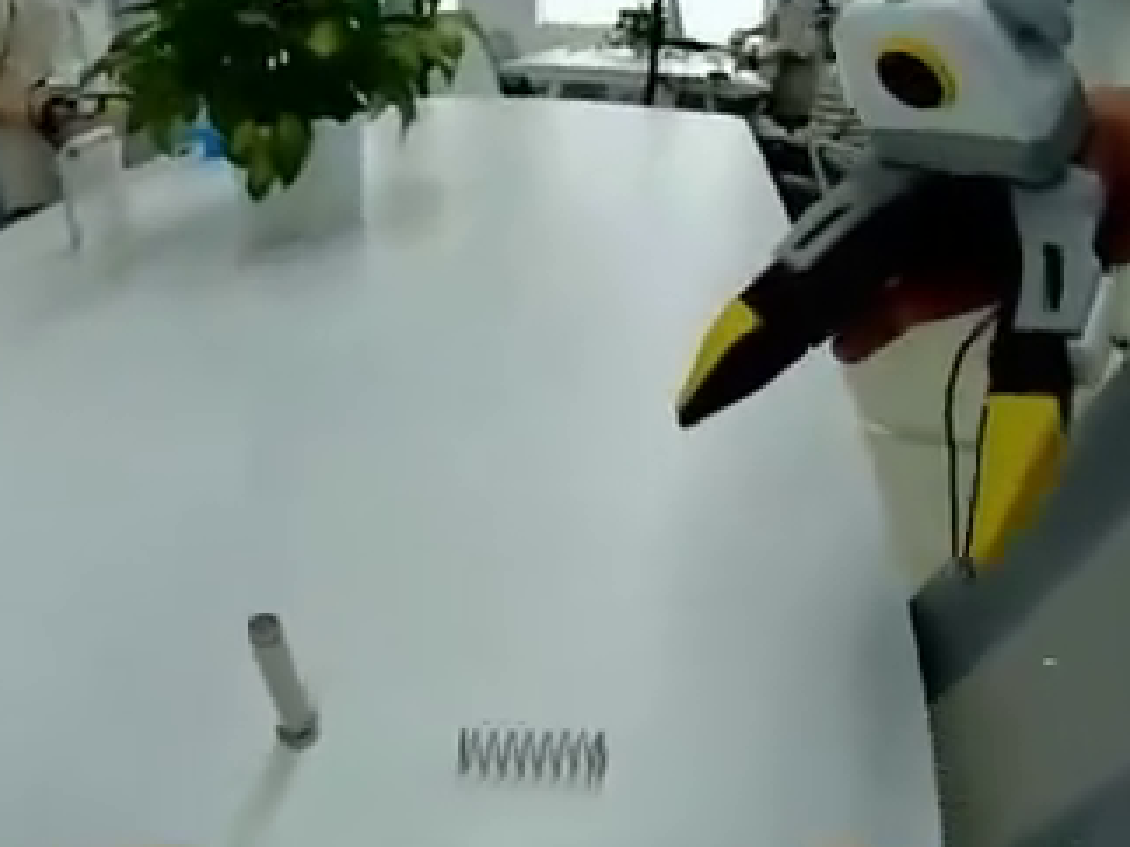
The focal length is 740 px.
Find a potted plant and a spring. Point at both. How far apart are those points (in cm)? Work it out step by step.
Potted plant: pixel (260, 54), depth ≈ 56.0 cm
Spring: pixel (495, 754), depth ≈ 25.8 cm
Gap across the image ≈ 57.6 cm
Depth gap = 56.0 − 25.8 = 30.2 cm
Straight-line distance = √(gap across the image² + depth gap²) = √(57.6² + 30.2²) = 65.0 cm
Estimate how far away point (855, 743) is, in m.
0.257
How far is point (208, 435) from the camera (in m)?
0.424
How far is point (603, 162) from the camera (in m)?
1.005
